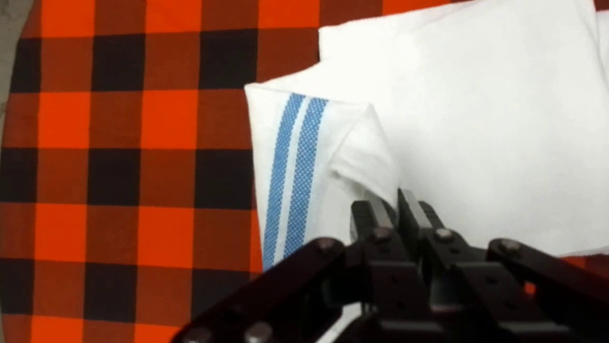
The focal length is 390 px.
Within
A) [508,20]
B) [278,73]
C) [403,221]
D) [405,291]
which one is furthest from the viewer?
[278,73]

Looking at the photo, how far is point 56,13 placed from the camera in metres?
0.29

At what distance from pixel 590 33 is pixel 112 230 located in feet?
1.06

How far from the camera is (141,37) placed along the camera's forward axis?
0.28 meters

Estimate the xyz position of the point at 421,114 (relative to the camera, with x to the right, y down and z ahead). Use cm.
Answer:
(6.9, -3.3, 22.6)

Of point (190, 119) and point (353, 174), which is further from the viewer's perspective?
point (190, 119)

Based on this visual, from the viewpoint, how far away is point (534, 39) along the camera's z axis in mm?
217

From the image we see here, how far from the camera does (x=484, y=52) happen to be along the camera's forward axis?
22.2 cm

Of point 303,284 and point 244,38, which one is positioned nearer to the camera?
point 303,284

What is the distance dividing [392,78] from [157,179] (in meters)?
0.17

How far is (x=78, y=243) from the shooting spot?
283 mm

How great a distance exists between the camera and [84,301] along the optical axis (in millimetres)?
281

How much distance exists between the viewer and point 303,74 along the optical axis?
0.24 metres

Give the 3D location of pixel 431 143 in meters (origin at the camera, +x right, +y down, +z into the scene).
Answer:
(0.074, -0.016, 0.225)

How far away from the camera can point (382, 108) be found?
0.23 metres

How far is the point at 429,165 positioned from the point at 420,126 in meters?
0.02

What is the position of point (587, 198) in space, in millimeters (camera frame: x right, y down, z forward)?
(155, 15, 207)

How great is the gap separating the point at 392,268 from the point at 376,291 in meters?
0.01

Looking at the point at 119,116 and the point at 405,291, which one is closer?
the point at 405,291

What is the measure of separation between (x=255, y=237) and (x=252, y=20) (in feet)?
0.47

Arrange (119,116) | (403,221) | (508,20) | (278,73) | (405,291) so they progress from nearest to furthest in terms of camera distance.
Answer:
(405,291)
(403,221)
(508,20)
(278,73)
(119,116)

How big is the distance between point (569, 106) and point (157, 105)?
0.844ft

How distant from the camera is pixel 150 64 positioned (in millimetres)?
274
